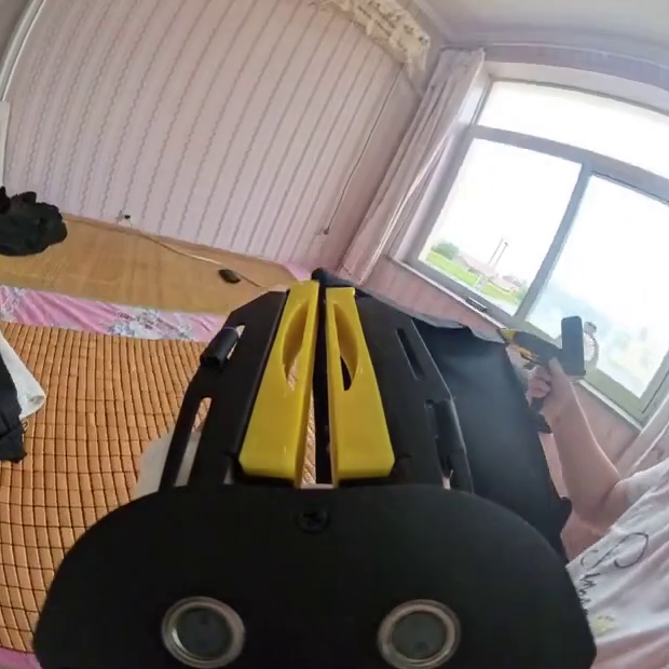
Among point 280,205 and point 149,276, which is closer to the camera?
point 149,276

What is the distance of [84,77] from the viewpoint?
2.785 feet

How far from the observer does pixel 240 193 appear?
182.6 centimetres

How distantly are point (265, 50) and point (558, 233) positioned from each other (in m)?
2.277

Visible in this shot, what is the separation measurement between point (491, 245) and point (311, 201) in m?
1.425

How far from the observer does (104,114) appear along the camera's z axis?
105.1 centimetres

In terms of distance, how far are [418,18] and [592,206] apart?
2015 millimetres

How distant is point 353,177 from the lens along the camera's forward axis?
7.290 ft

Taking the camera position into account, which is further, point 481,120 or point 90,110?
point 481,120

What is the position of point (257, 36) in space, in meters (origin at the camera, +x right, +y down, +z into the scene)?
(-0.464, -1.768, 1.204)

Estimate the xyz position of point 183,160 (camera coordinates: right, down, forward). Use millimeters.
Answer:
(-917, -1020, 1485)

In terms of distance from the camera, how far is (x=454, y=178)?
2.202 metres

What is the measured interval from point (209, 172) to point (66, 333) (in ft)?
4.573

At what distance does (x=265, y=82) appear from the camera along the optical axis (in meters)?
1.437

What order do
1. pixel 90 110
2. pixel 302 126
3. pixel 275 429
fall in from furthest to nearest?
1. pixel 302 126
2. pixel 90 110
3. pixel 275 429

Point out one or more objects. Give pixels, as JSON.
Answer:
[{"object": "black short sleeve shirt", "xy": [477, 399]}, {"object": "woven bamboo mat", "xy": [51, 464]}]

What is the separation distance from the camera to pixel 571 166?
1536 mm

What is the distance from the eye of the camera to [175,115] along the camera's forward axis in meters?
1.290
